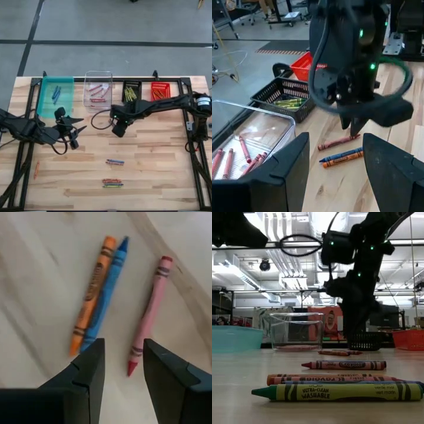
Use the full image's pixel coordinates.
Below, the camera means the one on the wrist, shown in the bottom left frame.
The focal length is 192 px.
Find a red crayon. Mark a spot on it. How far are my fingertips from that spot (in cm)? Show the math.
Where the fingertips would meet: pixel (127, 349), depth: about 10.9 cm
Red crayon: pixel (149, 313), depth: about 14.2 cm
Ahead = object depth - fingertip depth = 14.2 - 10.9 = 3.3 cm
Right of the fingertips: about 2.0 cm
Down from the fingertips: about -2.1 cm
Total distance = sqrt(ahead^2 + right^2 + down^2) = sqrt(3.3^2 + 2.0^2 + (-2.1)^2) = 4.4 cm
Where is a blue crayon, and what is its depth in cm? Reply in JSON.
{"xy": [106, 293], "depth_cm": 13.9}
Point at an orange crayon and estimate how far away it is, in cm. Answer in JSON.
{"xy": [93, 291], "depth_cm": 14.0}
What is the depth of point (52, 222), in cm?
14.3
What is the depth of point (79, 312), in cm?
14.7
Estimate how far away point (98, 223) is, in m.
0.142
